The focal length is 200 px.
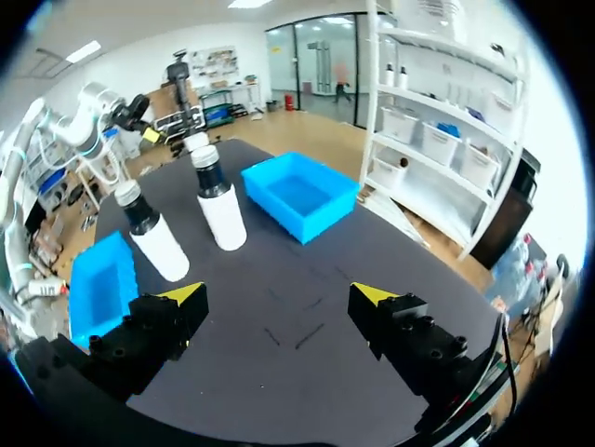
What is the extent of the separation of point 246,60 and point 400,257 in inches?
201.30

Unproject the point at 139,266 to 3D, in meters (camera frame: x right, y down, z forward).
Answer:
(-0.322, 0.107, 0.334)

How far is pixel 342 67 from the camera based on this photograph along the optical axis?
8.994 feet

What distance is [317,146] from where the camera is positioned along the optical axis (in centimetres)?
252.6

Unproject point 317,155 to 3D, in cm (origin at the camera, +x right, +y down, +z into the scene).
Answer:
(38.0, -78.5, 234.6)

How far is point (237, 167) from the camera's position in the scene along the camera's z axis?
24.43 inches

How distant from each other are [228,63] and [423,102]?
4300 millimetres

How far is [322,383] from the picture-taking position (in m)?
0.195

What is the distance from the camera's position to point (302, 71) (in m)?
3.468

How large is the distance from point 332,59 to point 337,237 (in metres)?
3.969

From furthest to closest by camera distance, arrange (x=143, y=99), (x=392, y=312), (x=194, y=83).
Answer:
(x=194, y=83), (x=143, y=99), (x=392, y=312)

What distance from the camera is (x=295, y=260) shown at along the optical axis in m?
0.354

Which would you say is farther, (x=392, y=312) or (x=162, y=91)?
(x=162, y=91)

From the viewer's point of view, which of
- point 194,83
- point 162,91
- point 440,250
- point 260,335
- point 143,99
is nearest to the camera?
point 260,335

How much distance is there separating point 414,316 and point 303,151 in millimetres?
2550

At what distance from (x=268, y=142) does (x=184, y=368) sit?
280.7 centimetres

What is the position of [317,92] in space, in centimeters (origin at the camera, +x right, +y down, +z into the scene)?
(65.2, -267.5, 355.1)

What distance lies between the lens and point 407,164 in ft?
3.971

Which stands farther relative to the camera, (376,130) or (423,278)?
(376,130)

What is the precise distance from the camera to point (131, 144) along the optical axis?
9.216 feet

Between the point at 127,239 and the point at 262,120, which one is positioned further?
the point at 262,120

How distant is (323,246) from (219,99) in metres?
4.447

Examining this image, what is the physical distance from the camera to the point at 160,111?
111.78 inches
